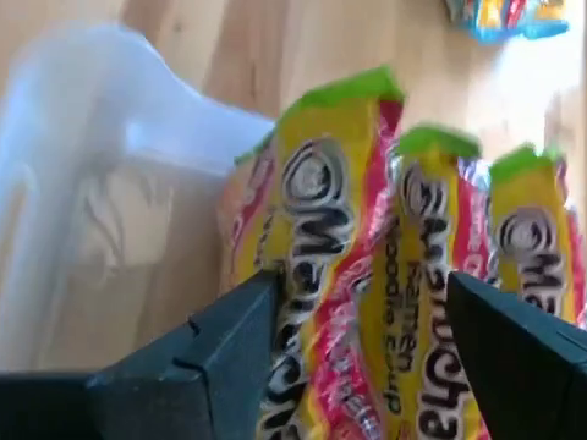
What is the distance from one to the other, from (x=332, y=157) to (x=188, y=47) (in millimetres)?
141

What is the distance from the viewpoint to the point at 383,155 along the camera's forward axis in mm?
98

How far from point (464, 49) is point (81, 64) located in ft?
0.824

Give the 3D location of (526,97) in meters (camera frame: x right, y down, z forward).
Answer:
(0.192, -0.101, 0.309)

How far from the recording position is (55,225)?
172 millimetres

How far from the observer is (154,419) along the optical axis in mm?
46

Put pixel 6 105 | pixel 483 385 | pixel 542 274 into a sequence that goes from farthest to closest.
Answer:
pixel 6 105, pixel 542 274, pixel 483 385

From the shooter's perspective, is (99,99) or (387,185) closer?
(387,185)

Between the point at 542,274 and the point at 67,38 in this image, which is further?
the point at 67,38

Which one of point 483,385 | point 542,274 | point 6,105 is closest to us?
point 483,385

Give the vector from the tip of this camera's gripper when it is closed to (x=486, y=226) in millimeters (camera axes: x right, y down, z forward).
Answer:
(38, -17, 9)

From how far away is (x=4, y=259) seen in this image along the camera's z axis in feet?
0.538

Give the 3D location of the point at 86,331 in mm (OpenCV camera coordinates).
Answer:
(-85, 46, 171)

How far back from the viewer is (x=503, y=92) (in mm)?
298

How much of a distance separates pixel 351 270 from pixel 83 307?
125mm

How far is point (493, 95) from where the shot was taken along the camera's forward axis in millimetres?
292

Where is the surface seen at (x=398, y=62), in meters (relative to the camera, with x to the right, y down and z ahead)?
(0.070, -0.105, 0.259)

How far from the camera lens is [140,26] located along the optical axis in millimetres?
196

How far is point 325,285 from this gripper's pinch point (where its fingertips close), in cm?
1.7

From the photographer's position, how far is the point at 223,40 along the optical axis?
0.212 meters

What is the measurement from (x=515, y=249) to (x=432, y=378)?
4.8cm

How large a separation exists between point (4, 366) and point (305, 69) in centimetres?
19.6

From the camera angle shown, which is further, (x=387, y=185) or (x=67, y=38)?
(x=67, y=38)

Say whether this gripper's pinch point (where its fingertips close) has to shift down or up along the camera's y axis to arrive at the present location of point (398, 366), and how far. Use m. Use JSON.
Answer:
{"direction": "down", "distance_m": 0.022}

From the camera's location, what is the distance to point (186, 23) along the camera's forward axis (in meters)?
0.205

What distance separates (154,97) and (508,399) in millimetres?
187

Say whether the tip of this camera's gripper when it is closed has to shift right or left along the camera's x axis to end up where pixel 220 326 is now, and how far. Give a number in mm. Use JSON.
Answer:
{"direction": "left", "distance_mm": 34}
